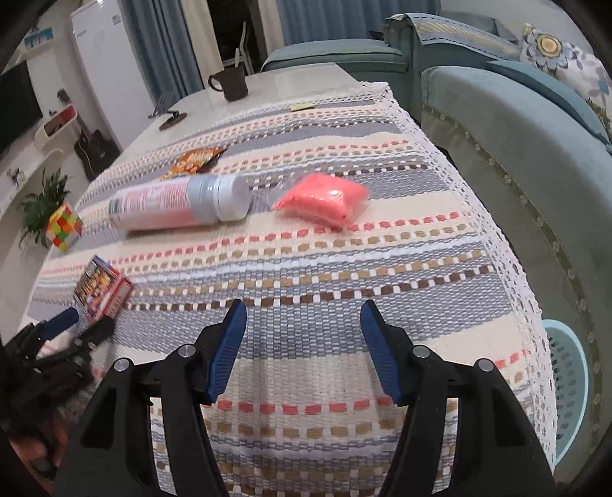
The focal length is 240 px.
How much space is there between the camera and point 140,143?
1.614 feet

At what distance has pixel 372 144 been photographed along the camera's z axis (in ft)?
0.808

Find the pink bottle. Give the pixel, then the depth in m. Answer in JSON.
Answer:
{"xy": [179, 204], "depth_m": 0.176}

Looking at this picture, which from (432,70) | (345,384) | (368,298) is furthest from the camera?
(432,70)

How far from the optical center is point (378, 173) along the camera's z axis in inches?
8.34

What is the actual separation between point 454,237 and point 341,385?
133mm

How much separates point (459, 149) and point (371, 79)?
56.3 centimetres

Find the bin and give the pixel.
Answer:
[566, 386]

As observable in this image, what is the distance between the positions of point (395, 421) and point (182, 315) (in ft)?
0.508

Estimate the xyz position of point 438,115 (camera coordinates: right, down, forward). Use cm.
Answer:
(54.8, -54.8, 74.6)

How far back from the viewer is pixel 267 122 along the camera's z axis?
0.332m

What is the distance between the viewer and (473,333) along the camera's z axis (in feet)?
0.363

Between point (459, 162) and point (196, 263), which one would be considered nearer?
point (196, 263)

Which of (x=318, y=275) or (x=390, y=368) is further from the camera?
(x=318, y=275)

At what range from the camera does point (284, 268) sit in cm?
16.3

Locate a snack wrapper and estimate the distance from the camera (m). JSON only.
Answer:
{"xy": [194, 161], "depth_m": 0.285}

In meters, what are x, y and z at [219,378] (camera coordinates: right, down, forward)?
(-0.032, 0.049, 0.076)

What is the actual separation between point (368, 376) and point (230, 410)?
8.1 cm

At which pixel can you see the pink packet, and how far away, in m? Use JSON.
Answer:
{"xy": [323, 200], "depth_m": 0.167}

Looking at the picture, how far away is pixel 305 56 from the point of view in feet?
2.630

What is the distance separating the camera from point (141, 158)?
1.174 feet
